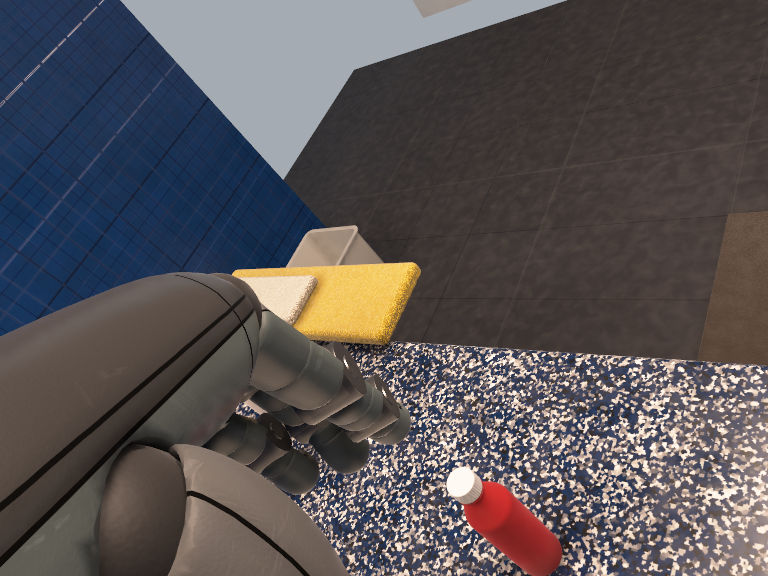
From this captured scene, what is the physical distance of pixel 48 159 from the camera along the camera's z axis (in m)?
2.148

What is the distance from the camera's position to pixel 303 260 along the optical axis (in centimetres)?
247.7

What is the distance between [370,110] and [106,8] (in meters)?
1.617

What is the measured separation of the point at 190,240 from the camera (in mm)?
2537

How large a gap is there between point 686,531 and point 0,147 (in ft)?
7.134

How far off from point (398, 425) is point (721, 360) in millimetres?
1612

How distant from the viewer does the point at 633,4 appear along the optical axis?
281.4 cm

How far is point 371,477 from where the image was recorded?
34.05 inches

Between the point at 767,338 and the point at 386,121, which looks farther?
the point at 386,121

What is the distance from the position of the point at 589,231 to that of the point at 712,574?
165.7 centimetres

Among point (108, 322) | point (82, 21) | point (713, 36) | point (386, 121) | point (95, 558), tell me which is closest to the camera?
point (95, 558)

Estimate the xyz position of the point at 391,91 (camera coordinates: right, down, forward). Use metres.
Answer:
(0.042, -1.102, 3.634)

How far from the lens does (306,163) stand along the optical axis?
3672 millimetres

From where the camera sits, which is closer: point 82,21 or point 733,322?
point 733,322

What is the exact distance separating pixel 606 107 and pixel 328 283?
177.6 cm

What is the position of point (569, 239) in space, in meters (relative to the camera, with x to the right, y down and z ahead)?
(0.618, -0.162, 2.158)

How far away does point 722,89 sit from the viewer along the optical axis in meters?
2.192

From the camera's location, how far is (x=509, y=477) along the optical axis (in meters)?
0.751

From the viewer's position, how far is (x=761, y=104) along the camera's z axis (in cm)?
205.4

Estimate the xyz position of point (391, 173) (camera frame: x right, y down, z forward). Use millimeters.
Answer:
(36, -544, 3075)

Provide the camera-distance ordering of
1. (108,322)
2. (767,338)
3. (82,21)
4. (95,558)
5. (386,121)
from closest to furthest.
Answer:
(95,558), (108,322), (767,338), (82,21), (386,121)

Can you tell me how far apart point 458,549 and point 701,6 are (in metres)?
2.563

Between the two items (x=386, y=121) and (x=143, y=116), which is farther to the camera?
(x=386, y=121)
